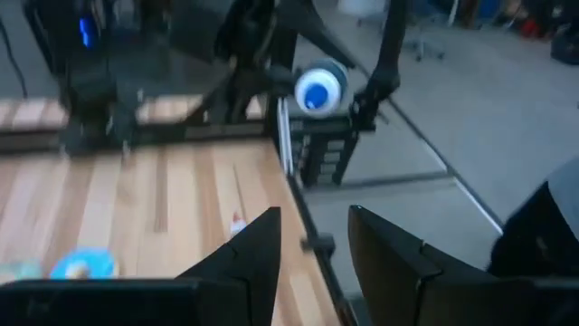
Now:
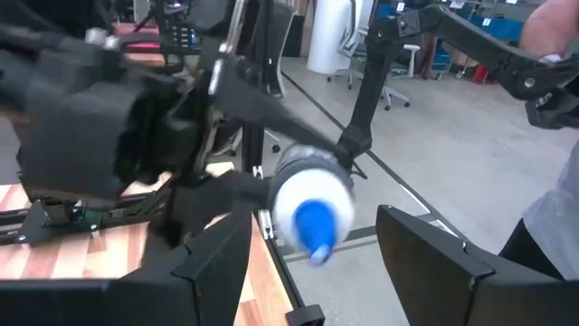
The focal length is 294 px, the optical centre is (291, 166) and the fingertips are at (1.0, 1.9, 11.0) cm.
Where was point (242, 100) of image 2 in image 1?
[293, 12]
